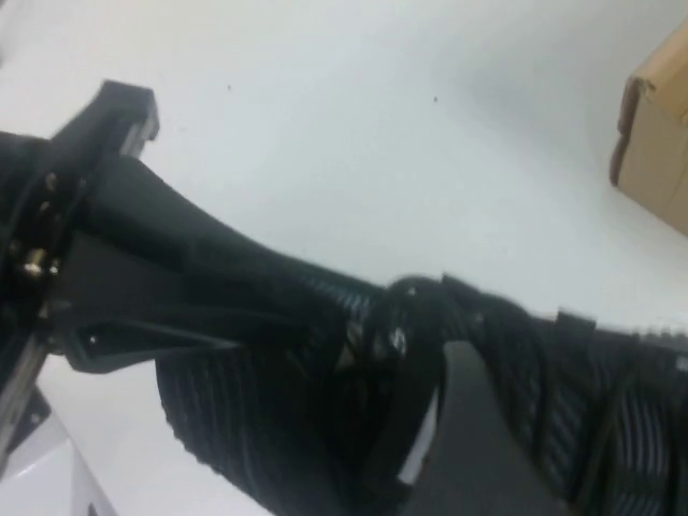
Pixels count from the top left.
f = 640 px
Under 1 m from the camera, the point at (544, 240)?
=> yes
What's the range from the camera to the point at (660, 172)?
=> Around 35.1 cm.
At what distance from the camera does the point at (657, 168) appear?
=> About 34.8 cm.
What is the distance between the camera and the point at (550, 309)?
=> It's 41.0 cm away.
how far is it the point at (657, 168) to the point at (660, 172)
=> Roughly 0.5 cm.
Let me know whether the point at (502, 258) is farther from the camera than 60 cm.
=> no
